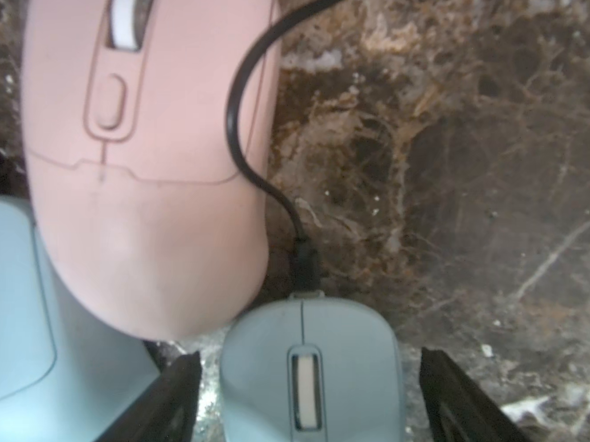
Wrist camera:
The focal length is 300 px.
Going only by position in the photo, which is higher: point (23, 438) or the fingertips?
the fingertips
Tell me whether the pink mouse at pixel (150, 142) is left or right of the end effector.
left
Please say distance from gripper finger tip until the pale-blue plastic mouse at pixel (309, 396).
about 11 millimetres
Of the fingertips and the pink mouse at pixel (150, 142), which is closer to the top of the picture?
the pink mouse at pixel (150, 142)
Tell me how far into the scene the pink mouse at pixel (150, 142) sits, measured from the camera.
about 60 millimetres
